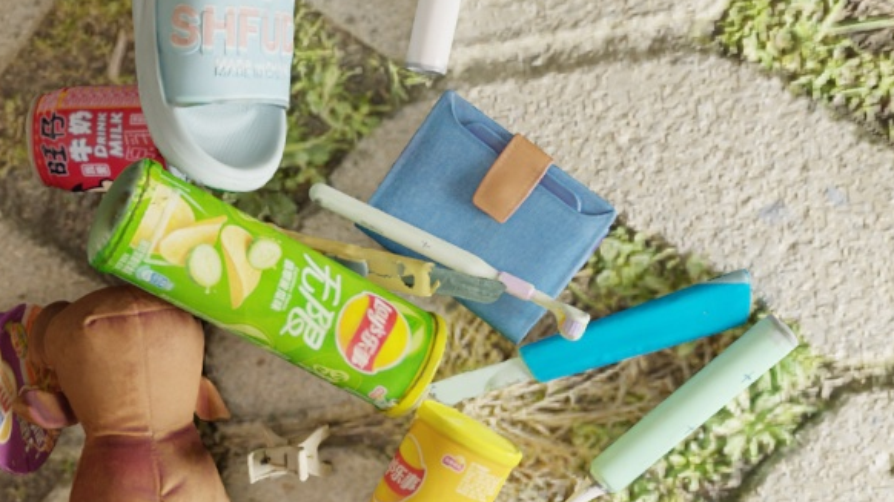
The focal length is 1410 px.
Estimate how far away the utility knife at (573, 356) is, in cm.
87.8
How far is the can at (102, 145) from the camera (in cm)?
89.6
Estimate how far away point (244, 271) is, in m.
0.81
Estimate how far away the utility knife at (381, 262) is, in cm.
87.8
